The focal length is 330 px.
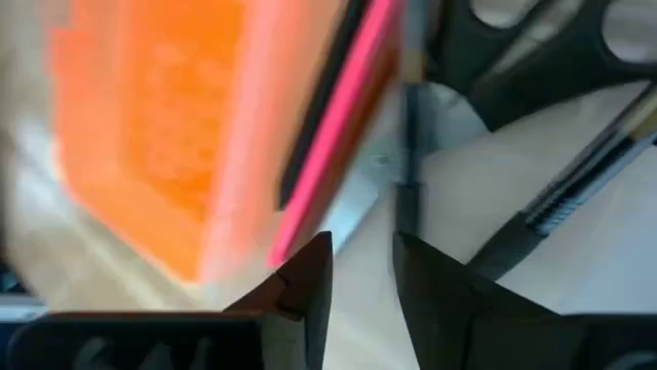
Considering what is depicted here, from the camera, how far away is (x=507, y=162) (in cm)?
10.8

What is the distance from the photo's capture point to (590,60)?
0.288 feet

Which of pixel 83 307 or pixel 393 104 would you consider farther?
pixel 83 307

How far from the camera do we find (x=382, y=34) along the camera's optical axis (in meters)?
0.110

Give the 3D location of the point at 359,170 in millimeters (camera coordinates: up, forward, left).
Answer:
(7, 132, -12)

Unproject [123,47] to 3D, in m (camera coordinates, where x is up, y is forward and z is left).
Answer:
(0.083, 0.199, 0.124)

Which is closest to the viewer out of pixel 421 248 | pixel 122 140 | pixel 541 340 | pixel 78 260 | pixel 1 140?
pixel 541 340

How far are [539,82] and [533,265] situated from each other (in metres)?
0.059

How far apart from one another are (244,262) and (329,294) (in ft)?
0.343

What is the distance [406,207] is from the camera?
124 mm

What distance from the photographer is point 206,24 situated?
0.529 feet

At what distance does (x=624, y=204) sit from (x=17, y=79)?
0.423 m

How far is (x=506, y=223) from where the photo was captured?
110 mm

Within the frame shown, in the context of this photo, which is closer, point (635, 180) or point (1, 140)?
point (635, 180)

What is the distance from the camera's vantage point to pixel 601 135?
93 mm

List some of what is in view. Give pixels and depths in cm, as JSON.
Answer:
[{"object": "pink pen", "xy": [339, 123], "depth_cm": 12.7}]

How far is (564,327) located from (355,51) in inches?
4.06

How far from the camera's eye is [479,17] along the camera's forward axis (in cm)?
10.2
